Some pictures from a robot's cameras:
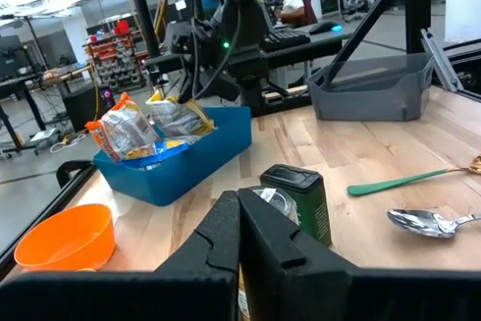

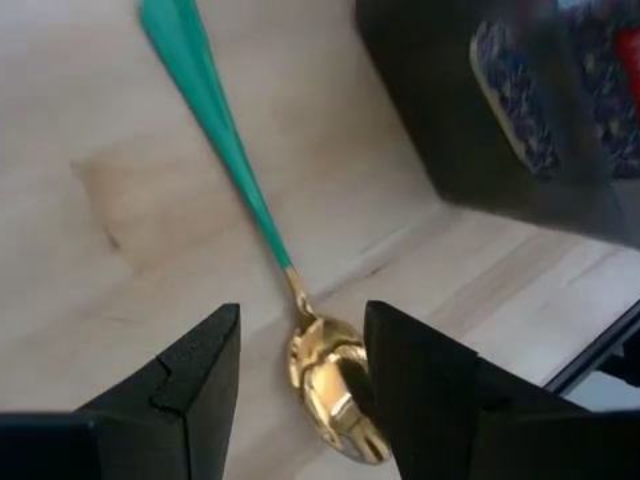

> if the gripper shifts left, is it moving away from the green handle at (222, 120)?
No.
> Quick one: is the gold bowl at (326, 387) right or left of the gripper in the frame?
Right.
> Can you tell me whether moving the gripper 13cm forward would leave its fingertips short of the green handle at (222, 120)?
No.
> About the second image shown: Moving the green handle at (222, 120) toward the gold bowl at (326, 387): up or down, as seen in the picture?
Down.
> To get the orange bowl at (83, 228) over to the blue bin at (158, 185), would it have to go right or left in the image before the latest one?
Right.
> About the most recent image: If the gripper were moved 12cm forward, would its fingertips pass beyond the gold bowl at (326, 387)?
Yes.
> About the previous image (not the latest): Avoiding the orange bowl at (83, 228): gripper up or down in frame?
Up.
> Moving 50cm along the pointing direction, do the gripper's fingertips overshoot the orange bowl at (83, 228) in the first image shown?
Yes.
